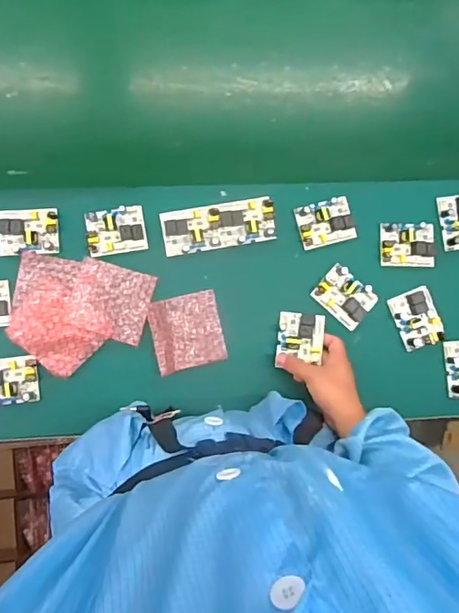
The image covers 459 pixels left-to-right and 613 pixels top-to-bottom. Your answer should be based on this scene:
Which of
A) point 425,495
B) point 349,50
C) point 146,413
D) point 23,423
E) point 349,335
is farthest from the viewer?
point 349,50

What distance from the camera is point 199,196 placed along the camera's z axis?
2.452 feet

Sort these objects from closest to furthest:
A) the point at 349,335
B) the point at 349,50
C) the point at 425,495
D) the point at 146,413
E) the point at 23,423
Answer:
1. the point at 425,495
2. the point at 146,413
3. the point at 23,423
4. the point at 349,335
5. the point at 349,50

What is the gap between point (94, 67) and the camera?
75.2 centimetres

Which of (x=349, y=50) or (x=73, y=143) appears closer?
(x=73, y=143)

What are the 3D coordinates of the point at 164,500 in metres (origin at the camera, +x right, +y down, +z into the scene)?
(-0.052, 0.152, 0.400)

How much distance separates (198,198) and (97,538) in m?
0.507

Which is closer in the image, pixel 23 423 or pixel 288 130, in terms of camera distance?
pixel 23 423

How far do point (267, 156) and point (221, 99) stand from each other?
0.370ft

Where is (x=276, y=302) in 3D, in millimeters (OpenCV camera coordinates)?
(65, -6, 739)

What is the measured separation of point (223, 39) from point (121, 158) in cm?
24.2

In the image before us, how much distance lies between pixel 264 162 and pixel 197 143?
0.110 metres

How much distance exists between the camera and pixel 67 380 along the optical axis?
688 millimetres

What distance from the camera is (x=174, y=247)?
2.369 feet

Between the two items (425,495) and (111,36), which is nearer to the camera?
(425,495)

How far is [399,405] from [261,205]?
1.166 ft

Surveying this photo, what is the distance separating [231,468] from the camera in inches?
16.48

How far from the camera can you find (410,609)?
0.287m

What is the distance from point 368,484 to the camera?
16.34 inches

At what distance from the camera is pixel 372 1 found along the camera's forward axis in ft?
2.788

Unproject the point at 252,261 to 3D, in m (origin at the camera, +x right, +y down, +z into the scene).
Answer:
(0.031, -0.065, 0.742)

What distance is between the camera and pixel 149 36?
0.769 meters

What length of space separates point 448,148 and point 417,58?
0.512 ft
